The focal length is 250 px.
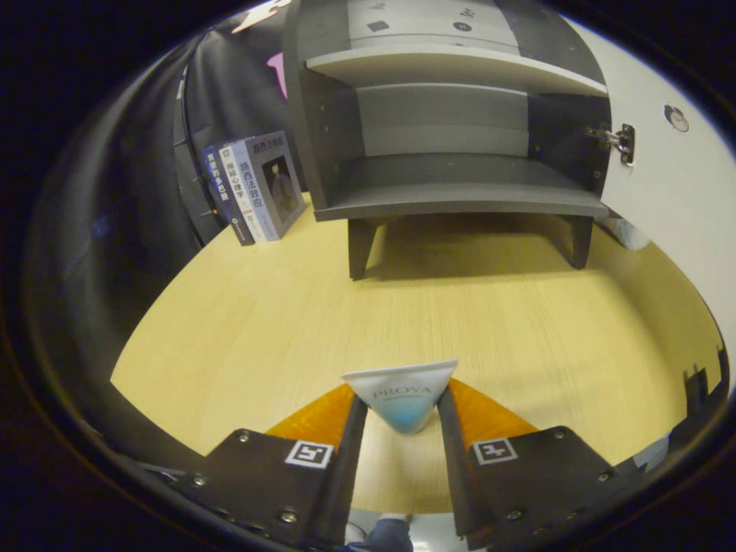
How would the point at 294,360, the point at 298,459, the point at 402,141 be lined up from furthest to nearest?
the point at 402,141 > the point at 294,360 > the point at 298,459

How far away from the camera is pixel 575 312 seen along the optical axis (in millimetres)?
219

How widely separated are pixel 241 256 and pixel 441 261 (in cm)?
38.7

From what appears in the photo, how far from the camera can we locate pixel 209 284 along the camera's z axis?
41.5 cm

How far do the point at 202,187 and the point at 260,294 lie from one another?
0.597 m

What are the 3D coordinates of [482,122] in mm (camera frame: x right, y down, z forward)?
(204, -347, 360)

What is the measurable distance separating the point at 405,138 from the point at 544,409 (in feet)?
1.723

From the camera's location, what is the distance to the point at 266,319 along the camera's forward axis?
1.024ft

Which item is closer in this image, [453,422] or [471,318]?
[453,422]

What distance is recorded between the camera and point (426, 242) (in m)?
0.380

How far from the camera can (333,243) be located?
0.431 m

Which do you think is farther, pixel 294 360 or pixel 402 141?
pixel 402 141

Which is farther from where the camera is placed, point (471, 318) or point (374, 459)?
point (471, 318)

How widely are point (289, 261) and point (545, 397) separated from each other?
418 millimetres

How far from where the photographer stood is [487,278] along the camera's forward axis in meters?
0.294

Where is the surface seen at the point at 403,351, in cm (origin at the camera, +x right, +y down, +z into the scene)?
(3.4, 8.6, 23.8)

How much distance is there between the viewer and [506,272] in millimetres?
296

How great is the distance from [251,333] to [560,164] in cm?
54.4

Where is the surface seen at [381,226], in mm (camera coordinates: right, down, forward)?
(23, -102, 444)

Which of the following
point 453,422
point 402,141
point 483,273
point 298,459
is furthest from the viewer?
point 402,141

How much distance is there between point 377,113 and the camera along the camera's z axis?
38.4 centimetres

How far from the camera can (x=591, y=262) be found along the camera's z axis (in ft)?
0.903

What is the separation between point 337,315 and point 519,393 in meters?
0.220
